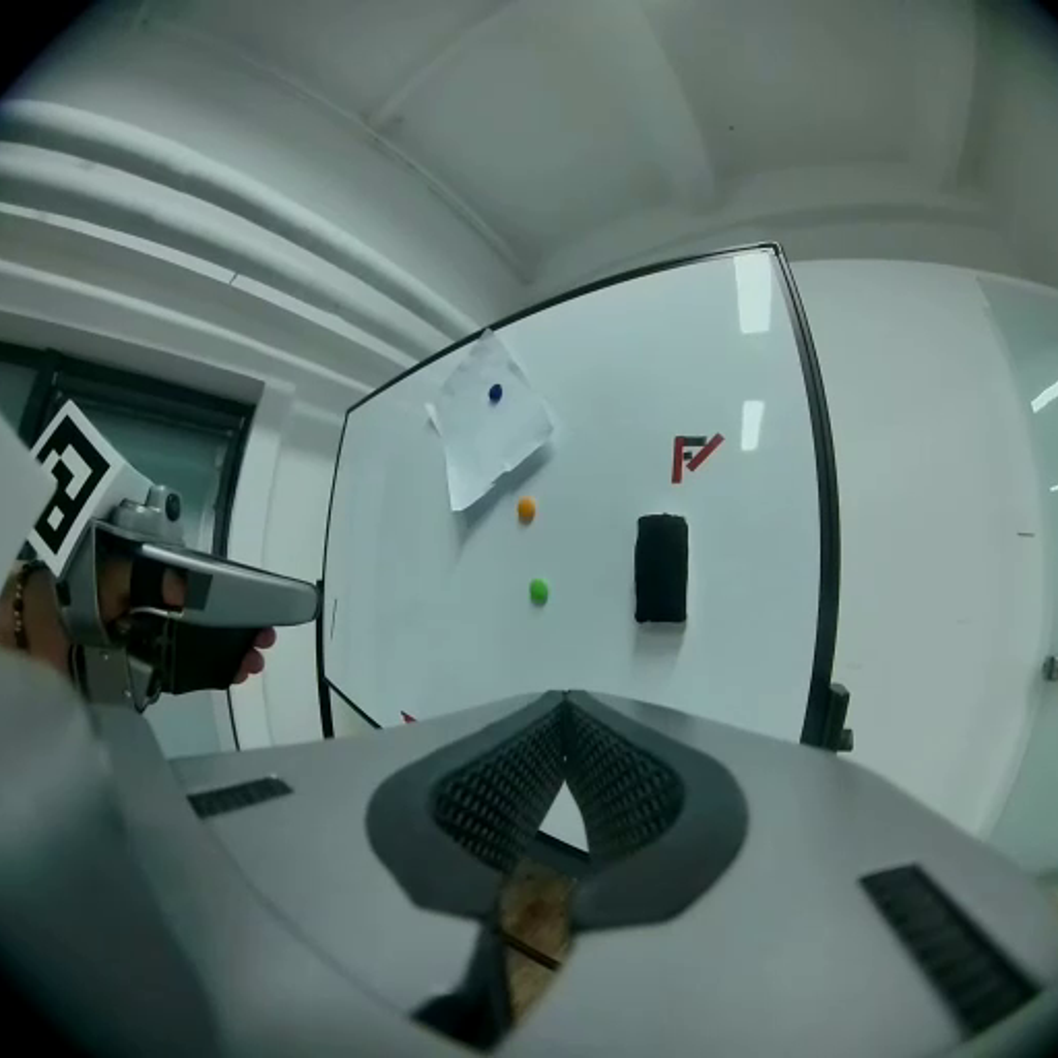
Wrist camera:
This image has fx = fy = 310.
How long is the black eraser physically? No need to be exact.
approx. 110 millimetres
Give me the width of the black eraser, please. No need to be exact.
approx. 54 millimetres
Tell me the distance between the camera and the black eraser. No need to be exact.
approx. 317 millimetres
